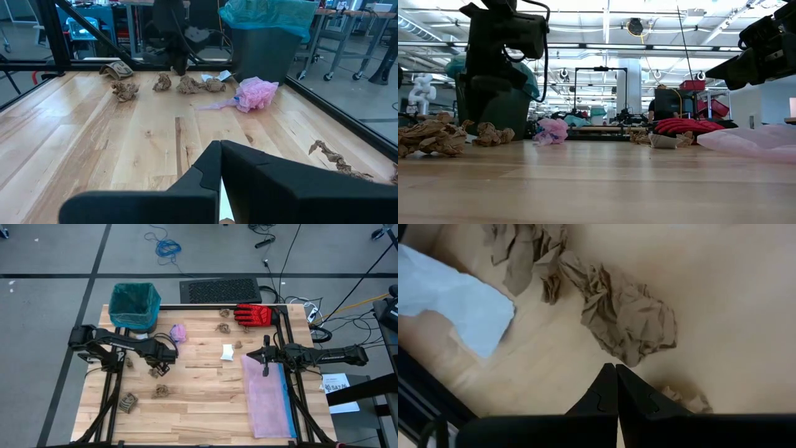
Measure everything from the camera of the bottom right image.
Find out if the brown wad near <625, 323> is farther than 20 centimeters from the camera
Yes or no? no
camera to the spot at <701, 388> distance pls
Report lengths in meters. 0.144 meters, roughly.
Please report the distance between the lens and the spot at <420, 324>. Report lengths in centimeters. About 18.3 centimeters from the camera.
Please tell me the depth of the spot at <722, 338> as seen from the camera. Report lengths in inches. It's about 5.1 inches away.
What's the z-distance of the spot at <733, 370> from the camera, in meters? The depth is 0.135 meters.
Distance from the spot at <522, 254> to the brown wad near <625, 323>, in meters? approx 0.078 meters
